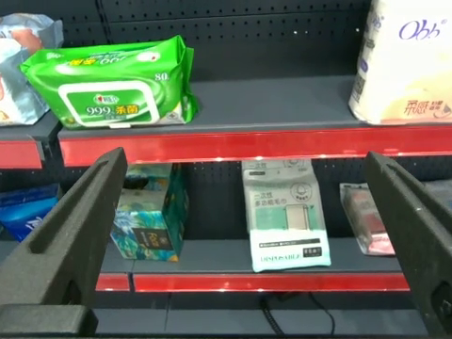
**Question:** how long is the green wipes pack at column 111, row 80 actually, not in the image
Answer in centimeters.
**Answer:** 18.4 cm.

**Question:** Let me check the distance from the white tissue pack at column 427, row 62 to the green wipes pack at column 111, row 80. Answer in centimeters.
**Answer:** 36.4 cm.

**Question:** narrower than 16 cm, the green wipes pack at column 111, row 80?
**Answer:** Yes.

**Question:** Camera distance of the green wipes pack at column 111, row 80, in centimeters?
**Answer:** 36.6 cm.

